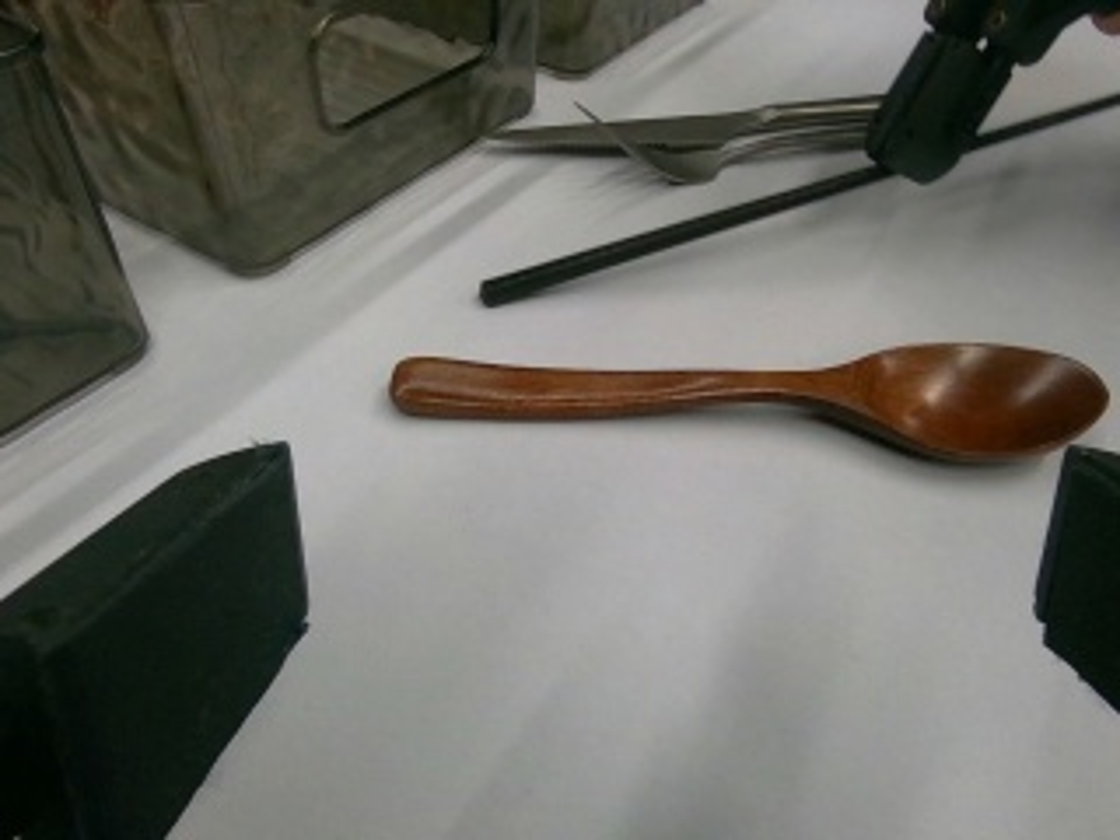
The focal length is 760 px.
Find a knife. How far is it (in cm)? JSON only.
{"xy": [691, 131], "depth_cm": 30.0}
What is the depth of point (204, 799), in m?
0.130
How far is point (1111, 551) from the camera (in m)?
0.073
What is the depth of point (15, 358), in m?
0.169
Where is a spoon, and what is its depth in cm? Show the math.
Location: (971, 404)
Edge pixels: (393, 402), (1107, 402)
Span in the image = 1107 - 393 = 714 px
Actual span ≈ 18.3 cm
Distance from the camera = focal length * actual span / span in the image = 760 * 18.3 / 714 = 19.5 cm
